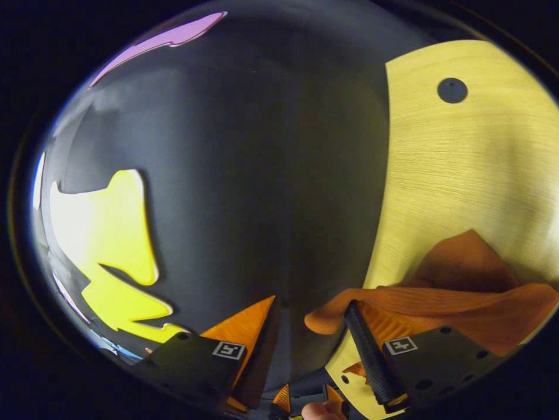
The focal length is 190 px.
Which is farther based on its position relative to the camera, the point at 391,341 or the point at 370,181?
the point at 370,181

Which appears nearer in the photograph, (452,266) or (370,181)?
(452,266)

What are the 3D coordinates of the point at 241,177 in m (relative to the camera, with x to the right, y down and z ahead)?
(-0.042, -0.039, 0.198)

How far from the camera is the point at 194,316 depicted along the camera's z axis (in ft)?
0.68

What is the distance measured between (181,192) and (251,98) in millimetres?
142

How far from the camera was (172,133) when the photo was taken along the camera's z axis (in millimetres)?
163

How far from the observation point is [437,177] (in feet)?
0.64

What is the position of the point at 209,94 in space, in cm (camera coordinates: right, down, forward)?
(-8.7, -14.9, 16.7)

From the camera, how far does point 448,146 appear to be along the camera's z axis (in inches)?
6.51

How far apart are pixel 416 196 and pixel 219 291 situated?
32.8cm

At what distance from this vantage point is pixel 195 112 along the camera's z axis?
0.548 feet

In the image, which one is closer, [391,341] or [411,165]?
[391,341]

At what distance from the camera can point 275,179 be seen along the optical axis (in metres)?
0.21

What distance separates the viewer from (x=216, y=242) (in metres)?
0.20

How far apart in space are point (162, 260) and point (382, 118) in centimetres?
43.2

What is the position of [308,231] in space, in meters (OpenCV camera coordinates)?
(0.038, 0.033, 0.244)

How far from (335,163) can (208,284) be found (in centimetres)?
24.7

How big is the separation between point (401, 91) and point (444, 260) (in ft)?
1.15

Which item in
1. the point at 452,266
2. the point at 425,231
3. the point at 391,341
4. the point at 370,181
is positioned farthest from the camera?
the point at 370,181

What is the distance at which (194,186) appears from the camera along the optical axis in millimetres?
183

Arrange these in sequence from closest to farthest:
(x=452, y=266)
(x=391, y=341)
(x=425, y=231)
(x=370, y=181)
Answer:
(x=391, y=341)
(x=452, y=266)
(x=425, y=231)
(x=370, y=181)

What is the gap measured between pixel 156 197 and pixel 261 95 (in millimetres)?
175

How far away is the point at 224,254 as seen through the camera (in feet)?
0.67
